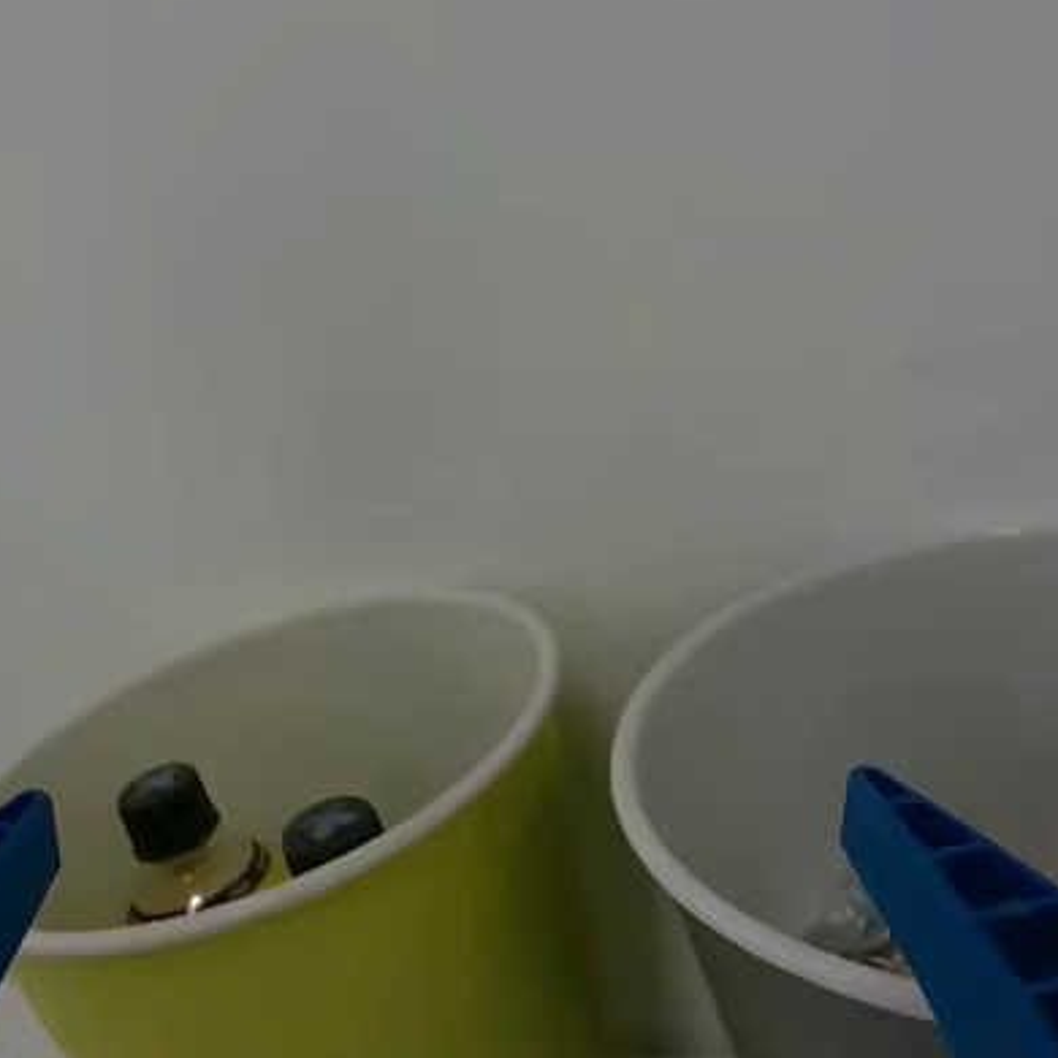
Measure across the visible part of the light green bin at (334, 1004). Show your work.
Real span ≈ 16.0 cm
Endpoints: (60, 1046), (588, 966)
Span in pixels = √((588 - 60)² + (1046 - 966)²) = 534 px
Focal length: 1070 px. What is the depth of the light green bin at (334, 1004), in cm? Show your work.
Depth = focal length × real span / span in pixels = 1070 × 16.0 / 534 = 32.1 cm
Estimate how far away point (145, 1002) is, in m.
0.271
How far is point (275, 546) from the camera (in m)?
0.428
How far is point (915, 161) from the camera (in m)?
0.291
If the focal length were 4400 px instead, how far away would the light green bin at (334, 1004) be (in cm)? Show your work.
Depth = focal length × real span / span in pixels = 4400 × 16.0 / 534 = 131.8 cm
